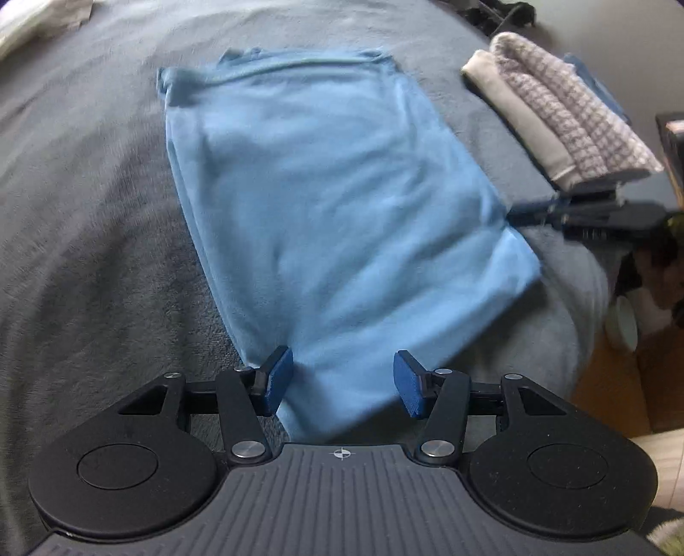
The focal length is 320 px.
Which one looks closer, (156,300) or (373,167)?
(156,300)

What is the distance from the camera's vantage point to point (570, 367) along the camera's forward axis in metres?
0.25

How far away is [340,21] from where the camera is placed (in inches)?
12.97

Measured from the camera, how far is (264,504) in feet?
0.15

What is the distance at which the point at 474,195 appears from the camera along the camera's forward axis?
0.764 feet

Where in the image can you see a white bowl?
[621, 329]

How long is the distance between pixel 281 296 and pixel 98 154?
16.8cm

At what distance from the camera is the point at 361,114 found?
0.24m

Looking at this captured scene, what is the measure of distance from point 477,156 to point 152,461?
352 mm

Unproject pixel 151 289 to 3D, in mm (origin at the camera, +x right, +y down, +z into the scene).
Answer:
(-104, 4, 149)

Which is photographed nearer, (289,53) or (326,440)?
(326,440)

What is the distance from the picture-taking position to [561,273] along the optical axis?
285 millimetres

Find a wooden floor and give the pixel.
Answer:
(620,393)

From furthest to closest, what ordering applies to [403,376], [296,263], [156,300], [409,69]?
[409,69], [296,263], [156,300], [403,376]

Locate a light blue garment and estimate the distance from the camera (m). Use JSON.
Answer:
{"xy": [333, 192], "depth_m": 0.205}

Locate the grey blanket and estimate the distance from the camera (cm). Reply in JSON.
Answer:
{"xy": [86, 214], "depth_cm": 14.6}

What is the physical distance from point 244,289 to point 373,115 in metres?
0.18

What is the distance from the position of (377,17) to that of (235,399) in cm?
54.9

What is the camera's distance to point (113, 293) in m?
0.14

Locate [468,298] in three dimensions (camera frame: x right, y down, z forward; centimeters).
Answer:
(8.3, 1.0, 20.3)

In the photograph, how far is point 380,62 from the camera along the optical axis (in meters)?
0.28
